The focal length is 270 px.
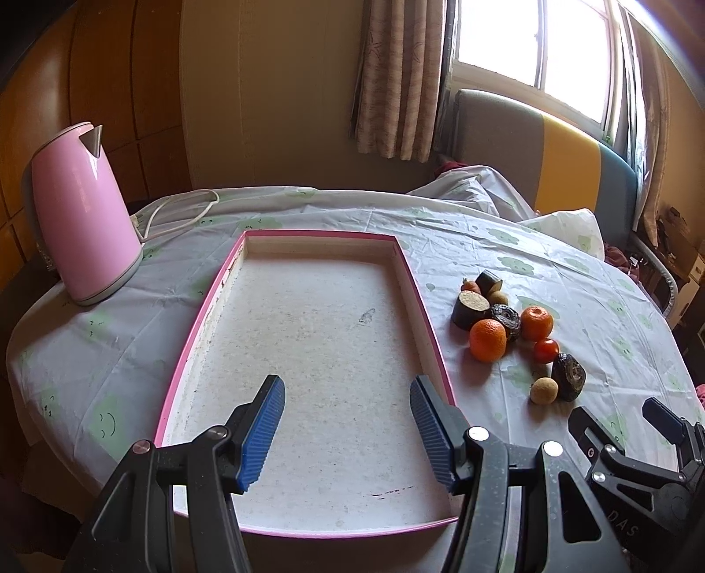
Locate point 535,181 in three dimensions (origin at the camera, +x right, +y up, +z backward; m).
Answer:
(0.793, 0.530, -0.843)

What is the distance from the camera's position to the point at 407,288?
269mm

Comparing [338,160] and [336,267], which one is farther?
[338,160]

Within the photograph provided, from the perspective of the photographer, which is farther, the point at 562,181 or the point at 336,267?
the point at 562,181

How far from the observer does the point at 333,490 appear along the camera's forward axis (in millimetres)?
140

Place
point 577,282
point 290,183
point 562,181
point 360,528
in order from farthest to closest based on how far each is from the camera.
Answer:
point 290,183 > point 562,181 > point 577,282 > point 360,528

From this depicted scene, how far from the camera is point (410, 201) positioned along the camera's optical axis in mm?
456

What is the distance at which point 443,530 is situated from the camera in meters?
0.120

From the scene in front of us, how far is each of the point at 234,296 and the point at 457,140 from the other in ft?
3.539

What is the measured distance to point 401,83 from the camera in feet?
2.475

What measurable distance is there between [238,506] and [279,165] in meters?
1.467

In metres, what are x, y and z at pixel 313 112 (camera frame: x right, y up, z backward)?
(-0.160, 0.938, -1.046)

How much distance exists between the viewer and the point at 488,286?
0.277 meters

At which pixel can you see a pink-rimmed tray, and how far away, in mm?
(207, 304), 214 mm

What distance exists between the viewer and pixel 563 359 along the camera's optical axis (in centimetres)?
19.0

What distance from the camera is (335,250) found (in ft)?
1.060

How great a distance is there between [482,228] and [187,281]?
473mm

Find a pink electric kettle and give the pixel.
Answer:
(82, 216)

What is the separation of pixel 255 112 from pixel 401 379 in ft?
4.829
